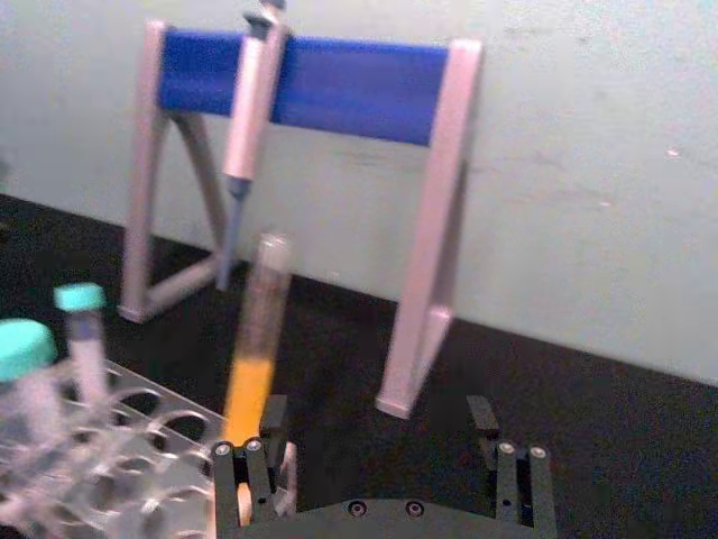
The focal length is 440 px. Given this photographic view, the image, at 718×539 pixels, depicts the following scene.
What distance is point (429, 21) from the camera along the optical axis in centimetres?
39.3

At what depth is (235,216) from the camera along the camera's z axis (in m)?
0.36

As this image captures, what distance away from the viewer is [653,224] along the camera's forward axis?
388mm

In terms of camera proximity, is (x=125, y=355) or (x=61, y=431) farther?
(x=125, y=355)

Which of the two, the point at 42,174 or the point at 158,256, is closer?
the point at 158,256

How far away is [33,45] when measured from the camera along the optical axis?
595 millimetres

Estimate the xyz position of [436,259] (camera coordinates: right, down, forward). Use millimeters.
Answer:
(59, -7, 321)

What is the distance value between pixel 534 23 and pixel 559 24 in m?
0.02

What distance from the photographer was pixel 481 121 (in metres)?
0.41

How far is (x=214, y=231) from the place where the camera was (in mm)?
539

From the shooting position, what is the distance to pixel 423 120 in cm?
30.9

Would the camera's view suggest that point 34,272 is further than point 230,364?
Yes

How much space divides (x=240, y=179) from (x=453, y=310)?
0.28 m

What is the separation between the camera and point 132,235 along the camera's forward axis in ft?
1.38

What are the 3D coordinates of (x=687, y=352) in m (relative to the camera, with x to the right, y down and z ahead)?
(0.316, 0.078, 0.418)

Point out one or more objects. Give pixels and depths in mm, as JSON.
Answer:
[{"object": "tube", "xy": [255, 349], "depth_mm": 212}]

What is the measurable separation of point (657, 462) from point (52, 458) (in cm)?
40.1

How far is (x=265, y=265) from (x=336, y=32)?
329 millimetres
